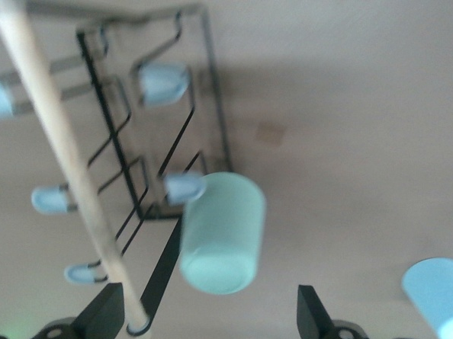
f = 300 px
Q: Which direction, right or left, would a robot push the mint green cup at pixel (222, 232) to get it to the light blue cup at pixel (443, 301)?
[A] left
[B] right
A: B
Q: The light blue cup at pixel (443, 301) doesn't move. Which direction in the frame, up or down, does the mint green cup at pixel (222, 232) have to travel to reach it?
[A] up
[B] down
A: B
Q: hey, quick one: if someone slid the mint green cup at pixel (222, 232) over to the light blue cup at pixel (443, 301), would it be getting closer to the camera or farther from it?
[A] farther
[B] closer
A: A
